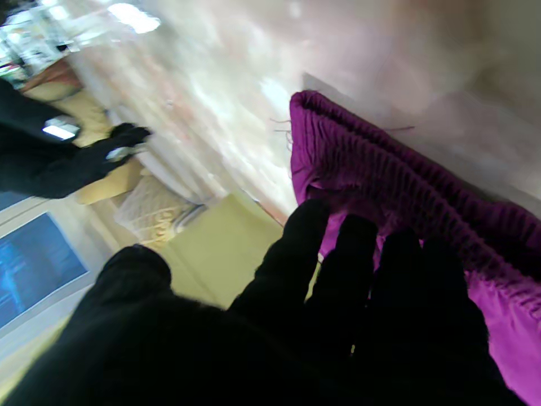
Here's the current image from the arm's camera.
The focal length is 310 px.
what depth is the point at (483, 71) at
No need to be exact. 0.08 m
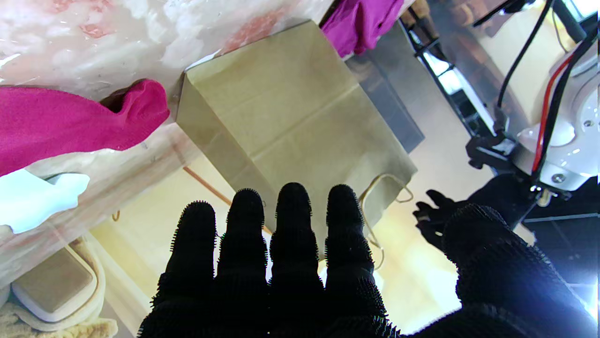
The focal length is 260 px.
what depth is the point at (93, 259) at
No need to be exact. 0.50 m
